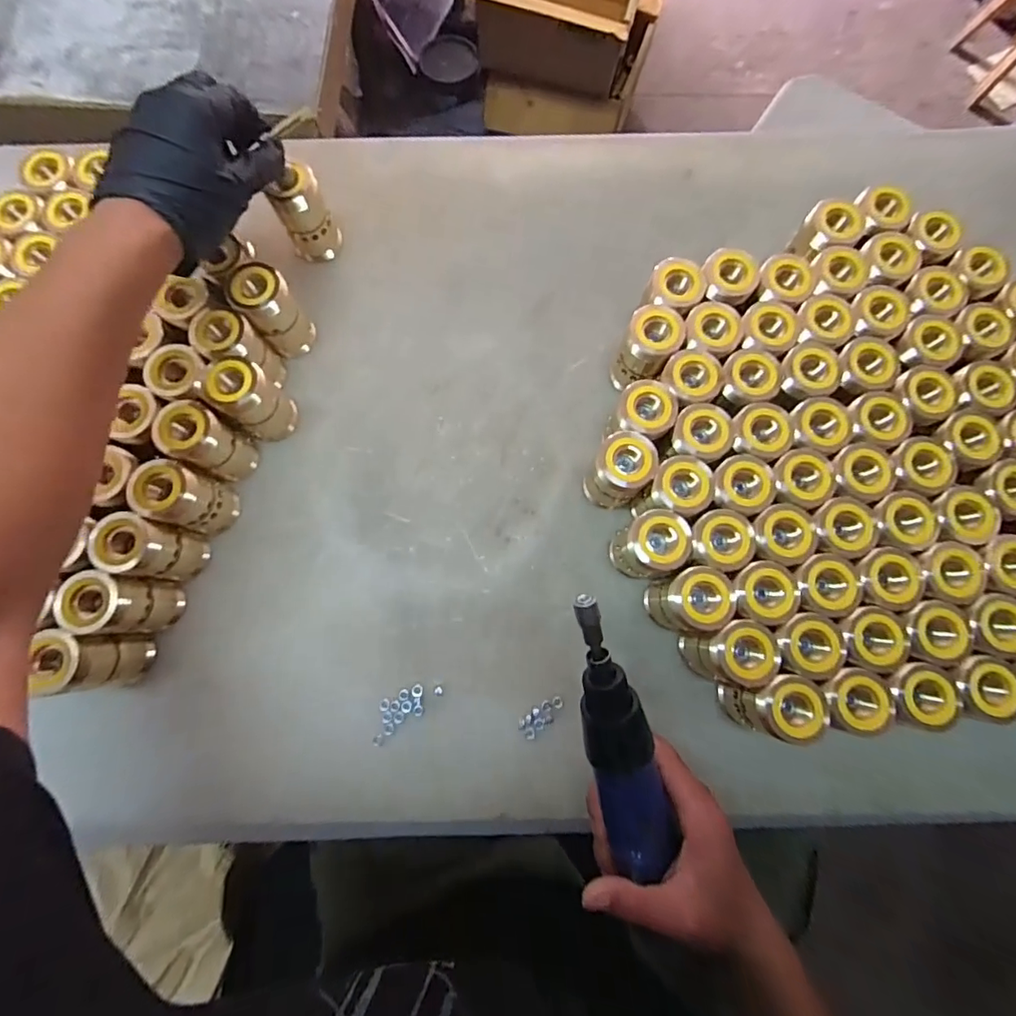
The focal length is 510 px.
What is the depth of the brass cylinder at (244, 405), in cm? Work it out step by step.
Opposite edges: (206, 366), (293, 431)
Actual size: about 8.4 cm
Size in pixels = sqrt((293 - 206)^2 + (431 - 366)^2) = 109 px
Distance = focal length * actual size / size in pixels = 510 * 8.4 / 109 = 39.3 cm
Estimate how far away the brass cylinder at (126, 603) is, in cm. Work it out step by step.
Opposite edges: (51, 603), (185, 603)
Actual size: about 9.5 cm
Size in pixels = 185 - 51 = 134 px
Distance = focal length * actual size / size in pixels = 510 * 9.5 / 134 = 36.2 cm
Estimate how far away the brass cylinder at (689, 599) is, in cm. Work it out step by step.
Opposite edges: (643, 599), (734, 599)
Actual size: about 6.5 cm
Size in pixels = 734 - 643 = 91 px
Distance = focal length * actual size / size in pixels = 510 * 6.5 / 91 = 36.4 cm
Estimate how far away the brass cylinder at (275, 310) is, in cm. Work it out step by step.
Opposite edges: (234, 269), (311, 348)
Actual size: about 8.8 cm
Size in pixels = sqrt((311 - 234)^2 + (348 - 269)^2) = 110 px
Distance = focal length * actual size / size in pixels = 510 * 8.8 / 110 = 40.8 cm
